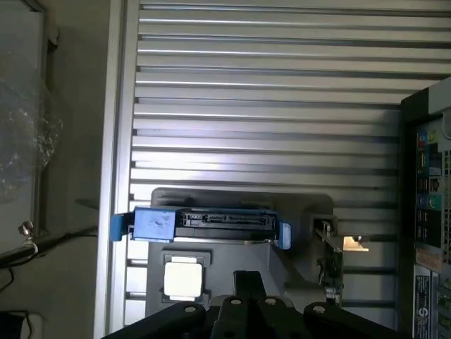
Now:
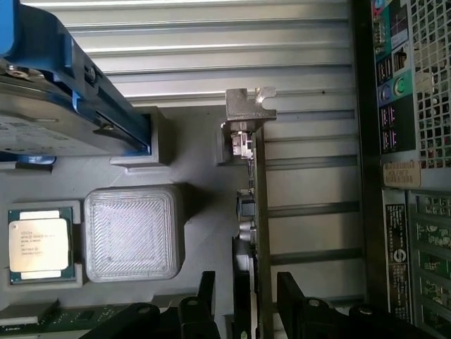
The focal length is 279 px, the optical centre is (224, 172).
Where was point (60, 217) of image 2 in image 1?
[197, 262]
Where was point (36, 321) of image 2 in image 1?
hidden
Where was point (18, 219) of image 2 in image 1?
[170, 261]
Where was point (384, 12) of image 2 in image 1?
[426, 147]
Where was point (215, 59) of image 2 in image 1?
[303, 160]
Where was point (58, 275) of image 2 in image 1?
[193, 299]
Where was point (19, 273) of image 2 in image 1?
[169, 296]
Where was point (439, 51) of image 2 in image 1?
out of view
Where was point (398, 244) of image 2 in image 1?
[422, 303]
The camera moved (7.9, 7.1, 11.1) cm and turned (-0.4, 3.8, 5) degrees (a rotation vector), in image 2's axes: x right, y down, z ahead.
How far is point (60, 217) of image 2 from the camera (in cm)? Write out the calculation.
Same point in image 1: (197, 262)
Lens distortion: small
Without the rotation = (197, 262) rotated by (0.4, -3.8, -5) degrees = (186, 263)
Shift in x = 186 - 60 = 126 px
Pixels from centre = 186 - 224 = -38 px
Depth = (focal length × move right - pixels from centre × move ahead) / shift = (279 × 7.9 - (-38) × 11.1) / 126 = (2204.1 - (-421.8)) / 126 = 2625.9 / 126 = 20.8 cm
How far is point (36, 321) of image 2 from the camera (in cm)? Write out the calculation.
Same point in image 1: hidden, so can't triangulate
Depth ≈ 19.2 cm
